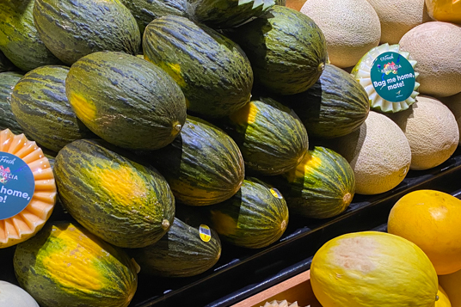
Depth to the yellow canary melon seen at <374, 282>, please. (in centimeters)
~89.4 centimeters
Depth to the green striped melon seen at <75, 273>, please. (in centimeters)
~82.8 centimeters
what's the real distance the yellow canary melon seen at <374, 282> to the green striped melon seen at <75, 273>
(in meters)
~0.441 meters
